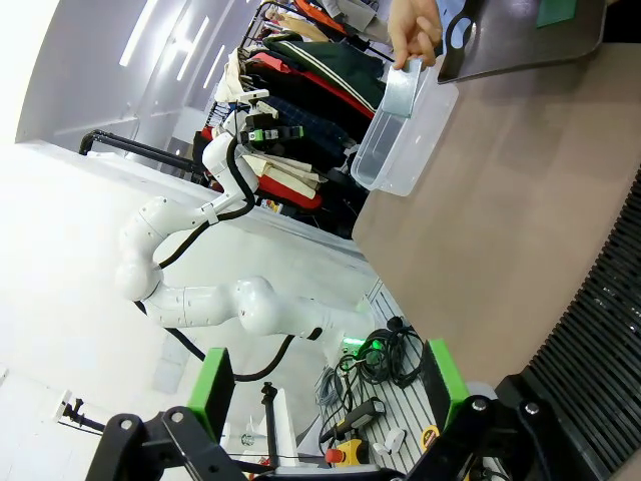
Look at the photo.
the rack at (601,320)–the box at (401,140) distance (metres) ... 0.56
the box at (401,140) depth (metres) ... 0.74
closer to viewer the spot at pixel (469,455) vs the rack at (601,320) ... spot at pixel (469,455)
3D distance between the spot at pixel (270,59) and the spot at pixel (153,343) (metres) ... 1.86
estimated depth of the spot at pixel (164,178) (metres) ... 2.11
depth separation the spot at pixel (153,343) to the spot at pixel (107,81) (metres) ... 0.36
the spot at pixel (469,455) to the spot at pixel (164,178) straight line (metres) ... 2.33
